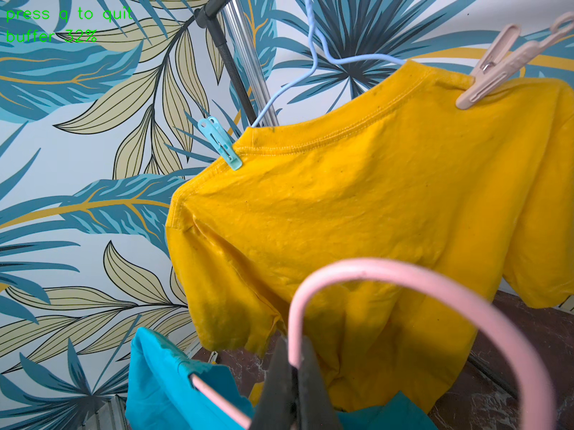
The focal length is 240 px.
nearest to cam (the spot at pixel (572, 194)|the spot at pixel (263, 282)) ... The spot at pixel (572, 194)
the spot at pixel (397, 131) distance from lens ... 0.224 m
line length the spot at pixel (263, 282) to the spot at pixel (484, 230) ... 0.289 m
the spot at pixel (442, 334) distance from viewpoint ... 0.380 m
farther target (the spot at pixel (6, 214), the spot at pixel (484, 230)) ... The spot at pixel (6, 214)
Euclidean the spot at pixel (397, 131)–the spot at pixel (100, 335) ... 0.743 m
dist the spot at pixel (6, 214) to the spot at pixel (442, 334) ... 0.780 m
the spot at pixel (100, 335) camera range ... 0.589 m
